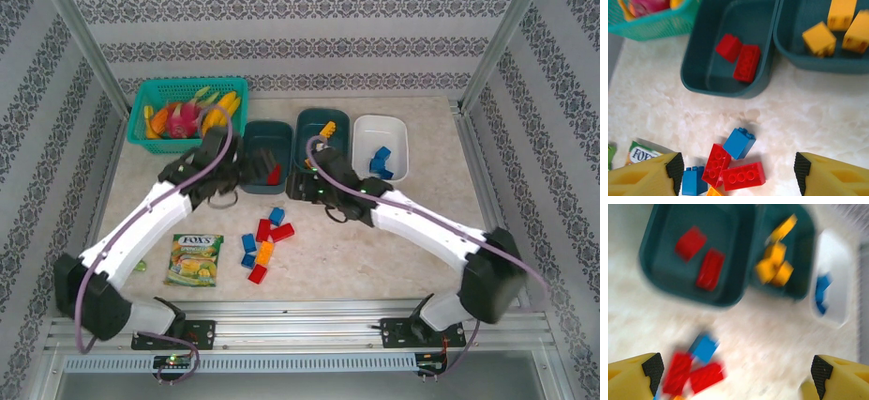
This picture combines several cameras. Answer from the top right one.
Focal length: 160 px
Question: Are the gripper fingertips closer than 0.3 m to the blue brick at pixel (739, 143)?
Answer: Yes

